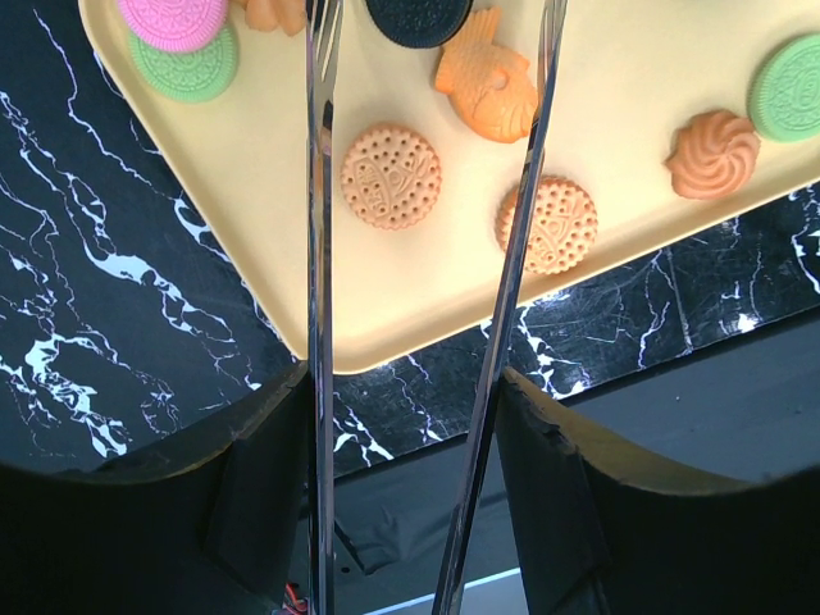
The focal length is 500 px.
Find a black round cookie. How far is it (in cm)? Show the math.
Location: (419, 24)
Edge pixels: (376, 24), (463, 24)
Span in the image = 463 − 376 = 87 px
Physical span ≈ 3.6 cm
Depth = focal length × physical span / span in the image = 500 × 3.6 / 87 = 20.7 cm
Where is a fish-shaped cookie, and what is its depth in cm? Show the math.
Location: (488, 86)
Edge pixels: (451, 100), (525, 60)
Span in the image = √((525 − 451)² + (100 − 60)²) = 84 px
Physical span ≈ 3.6 cm
Depth = focal length × physical span / span in the image = 500 × 3.6 / 84 = 21.4 cm
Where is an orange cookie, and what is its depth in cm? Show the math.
Location: (391, 167)
Edge pixels: (346, 154), (436, 200)
Span in the image = √((436 − 346)² + (200 − 154)²) = 101 px
Physical span ≈ 4.7 cm
Depth = focal length × physical span / span in the image = 500 × 4.7 / 101 = 23.3 cm
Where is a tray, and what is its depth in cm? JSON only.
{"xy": [647, 64], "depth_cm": 22.4}
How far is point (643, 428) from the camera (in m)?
0.31
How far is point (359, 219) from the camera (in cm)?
25.2
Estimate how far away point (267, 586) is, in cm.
10.0
